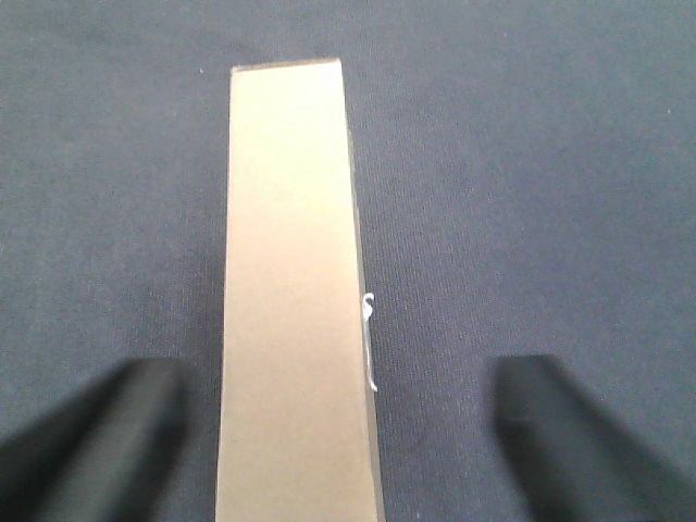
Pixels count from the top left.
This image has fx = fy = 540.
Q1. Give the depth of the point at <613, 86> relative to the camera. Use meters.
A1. 0.447 m.

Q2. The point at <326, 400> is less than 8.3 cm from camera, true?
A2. No.

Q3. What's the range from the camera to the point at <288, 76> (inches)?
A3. 9.5 in.

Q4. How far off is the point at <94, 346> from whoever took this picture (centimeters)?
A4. 35.1 cm.

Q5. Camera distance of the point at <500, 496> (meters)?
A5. 0.316 m.

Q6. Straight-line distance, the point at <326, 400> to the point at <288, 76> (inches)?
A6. 5.5 in.

